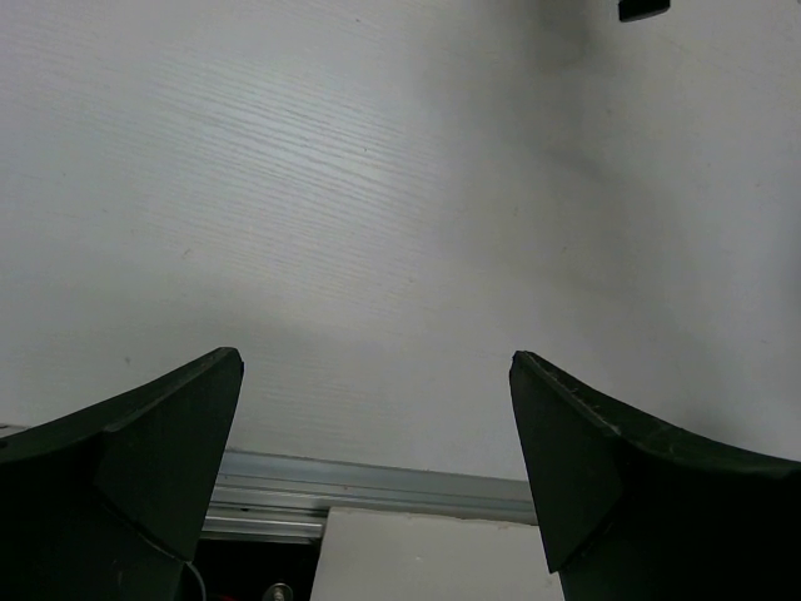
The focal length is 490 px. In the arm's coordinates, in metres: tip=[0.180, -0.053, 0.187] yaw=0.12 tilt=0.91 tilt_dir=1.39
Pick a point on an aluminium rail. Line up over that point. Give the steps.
Aluminium rail: at (376, 482)
Going straight down, the gripper lands at: (286, 323)
Error right in the image ≈ 0.063 m
Error up in the image ≈ -0.114 m
Image right, in the arm's axes = (cos(yaw), sin(yaw)) = (cos(0.12), sin(0.12)) = (0.993, 0.120)
Image up, in the arm's axes = (-sin(yaw), cos(yaw)) = (-0.120, 0.993)
Move = error right × image right + error up × image up = 0.063 × (0.993, 0.120) + (-0.114) × (-0.120, 0.993) = (0.076, -0.106) m
New position = tip + move = (0.180, -0.053) + (0.076, -0.106) = (0.256, -0.159) m
Distance to move = √(0.076² + (-0.106)²) = 0.130 m
Lined up before the move (within 0.02 m)? 0.130 ≥ 0.02, so no
